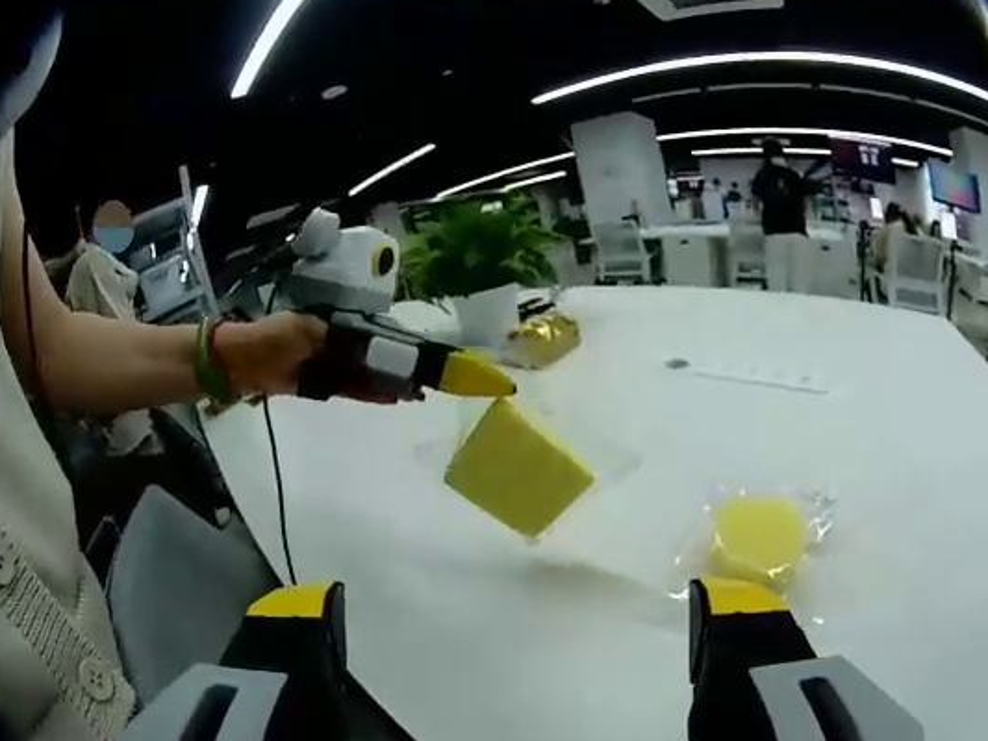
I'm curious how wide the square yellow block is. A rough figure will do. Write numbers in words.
Three inches

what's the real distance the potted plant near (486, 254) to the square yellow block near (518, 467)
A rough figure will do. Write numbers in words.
Twenty-five inches

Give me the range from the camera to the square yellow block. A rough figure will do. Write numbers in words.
Ten inches

